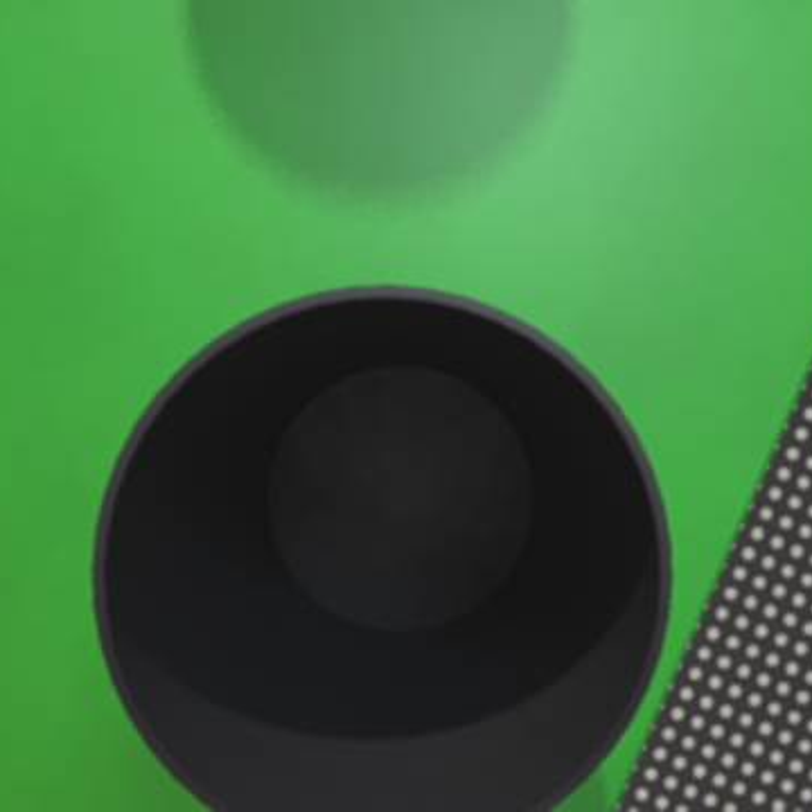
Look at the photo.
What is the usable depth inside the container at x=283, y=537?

10.0 cm.

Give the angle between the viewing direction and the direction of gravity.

1°.

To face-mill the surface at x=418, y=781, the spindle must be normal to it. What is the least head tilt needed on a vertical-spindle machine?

88°.

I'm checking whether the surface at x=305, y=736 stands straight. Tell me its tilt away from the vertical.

3°.

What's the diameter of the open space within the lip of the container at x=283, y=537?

7.7 cm.

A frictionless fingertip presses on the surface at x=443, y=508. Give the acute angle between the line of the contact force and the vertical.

0°.

